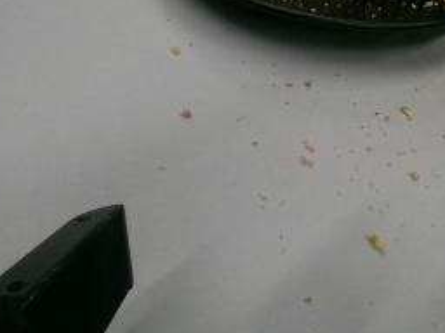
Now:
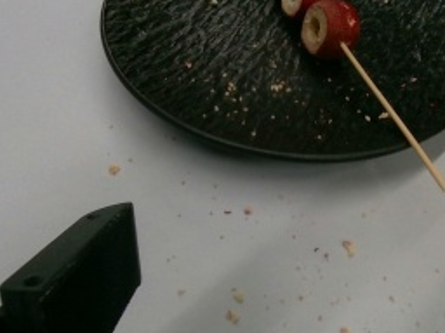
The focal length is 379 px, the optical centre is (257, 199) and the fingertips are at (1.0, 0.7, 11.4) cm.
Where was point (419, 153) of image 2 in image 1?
out of view
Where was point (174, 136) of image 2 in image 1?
[232, 24]
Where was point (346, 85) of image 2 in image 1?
out of view
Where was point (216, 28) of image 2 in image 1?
out of view
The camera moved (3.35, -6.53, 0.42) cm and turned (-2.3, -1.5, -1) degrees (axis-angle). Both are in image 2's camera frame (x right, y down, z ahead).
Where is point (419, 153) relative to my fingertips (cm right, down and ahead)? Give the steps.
Same point in image 1: out of view, so can't triangulate
Estimated depth: about 16.0 cm
Right of the camera = (x - centre x) * depth / focal length = (419 - 257) * 16.0 / 379 = 6.8 cm
Down from the camera = (y - centre y) * depth / focal length = (153 - 199) * 16.0 / 379 = -1.9 cm
Offset = (right, down, depth) - fingertips = (6.8, -1.9, 16.0) - (1.0, 0.7, 11.4) = (5.8, -2.6, 4.6) cm
Would the fingertips close on that exact spot? no
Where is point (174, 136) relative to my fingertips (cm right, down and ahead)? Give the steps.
Same point in image 1: (232, 24)
Lens distortion: small
Corrected for the turn = (232, 24) rotated by (2.3, 1.5, 1) degrees = (245, 5)
Shift in y = 5 - 136 = -131 px
Pixels from centre = 5 - 199 = -194 px
Depth = (focal length * move down - pixels from centre * move ahead) / shift = (379 * (-6.53) - (-194) * 0.42) / (-131) = (-2474.87 - (-81.48)) / (-131) = -2393.39 / (-131) = 18.3 cm
Right of the camera = (x - centre x) * depth / focal length = (174 - 257) * 18.3 / 379 = -4.0 cm
Down from the camera = (y - centre y) * depth / focal length = (136 - 199) * 18.3 / 379 = -3.0 cm
Offset = (right, down, depth) - fingertips = (-4.0, -3.0, 18.3) - (1.0, 0.7, 11.4) = (-5.0, -3.7, 6.9) cm
Would the fingertips close on that exact spot? no
